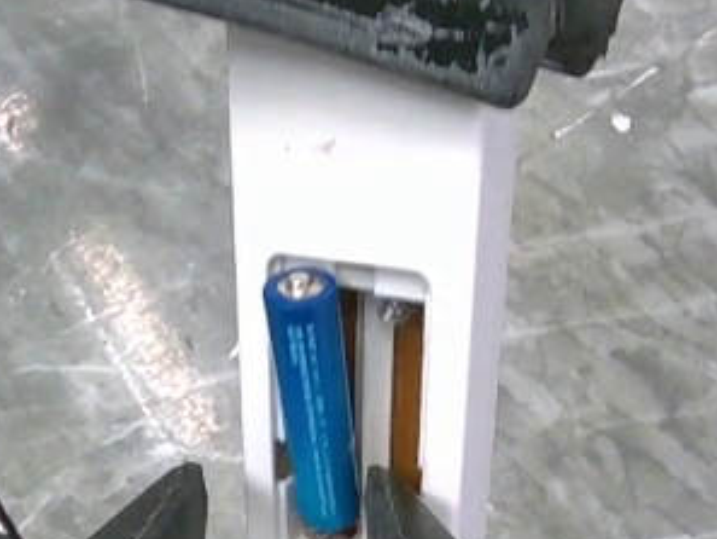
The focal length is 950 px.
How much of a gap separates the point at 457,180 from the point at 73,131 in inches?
10.28

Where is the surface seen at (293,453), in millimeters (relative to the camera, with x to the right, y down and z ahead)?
(-10, 27, 138)

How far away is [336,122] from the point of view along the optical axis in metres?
0.122

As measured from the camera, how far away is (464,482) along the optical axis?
13.4 cm

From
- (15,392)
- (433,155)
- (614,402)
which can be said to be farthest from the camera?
(15,392)

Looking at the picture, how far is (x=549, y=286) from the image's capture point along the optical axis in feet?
1.064

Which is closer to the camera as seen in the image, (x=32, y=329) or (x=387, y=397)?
(x=387, y=397)

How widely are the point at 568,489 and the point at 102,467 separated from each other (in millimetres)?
162

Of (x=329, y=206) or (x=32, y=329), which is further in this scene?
(x=32, y=329)

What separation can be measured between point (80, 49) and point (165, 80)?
0.035 meters

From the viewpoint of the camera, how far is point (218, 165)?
1.123ft

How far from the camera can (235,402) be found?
0.328 m

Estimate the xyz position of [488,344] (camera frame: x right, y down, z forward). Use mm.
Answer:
(18, 10, 131)

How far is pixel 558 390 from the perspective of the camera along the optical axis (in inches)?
12.54

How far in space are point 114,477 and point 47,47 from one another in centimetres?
16.0

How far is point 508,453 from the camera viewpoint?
31.7 centimetres

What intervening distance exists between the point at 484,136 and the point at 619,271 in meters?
0.218

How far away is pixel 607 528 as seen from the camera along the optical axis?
0.310m

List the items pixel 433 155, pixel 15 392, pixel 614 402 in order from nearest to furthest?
pixel 433 155
pixel 614 402
pixel 15 392

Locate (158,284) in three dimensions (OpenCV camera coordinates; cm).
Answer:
(-7.2, 0.6, 33.8)

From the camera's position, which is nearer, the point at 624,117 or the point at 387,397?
the point at 387,397

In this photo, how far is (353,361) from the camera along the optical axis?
0.137 metres
